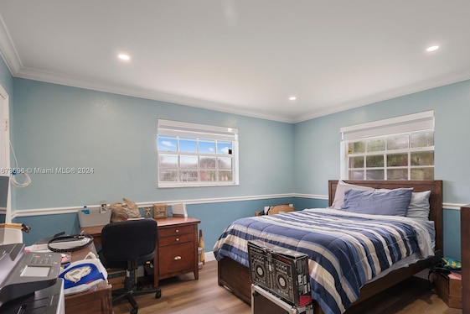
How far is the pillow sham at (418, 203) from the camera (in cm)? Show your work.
Edge pixels: (427, 190), (427, 220)
Physical size ≈ 35.3 cm
Size in the image = 220 - 190 = 30 px
Focal length ≈ 250 px
Depth = focal length × physical size / size in the image = 250 × 35.3 / 30 = 294.2 cm
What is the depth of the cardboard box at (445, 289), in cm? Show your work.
Edge pixels: (450, 272), (450, 307)
Physical size ≈ 34.1 cm
Size in the image = 307 - 272 = 35 px
Depth = focal length × physical size / size in the image = 250 × 34.1 / 35 = 243.6 cm
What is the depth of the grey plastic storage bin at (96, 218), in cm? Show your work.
Edge pixels: (77, 217), (111, 213)
Physical size ≈ 38.7 cm
Size in the image = √((111 - 77)² + (217 - 213)²) = 34 px
Depth = focal length × physical size / size in the image = 250 × 38.7 / 34 = 284.6 cm
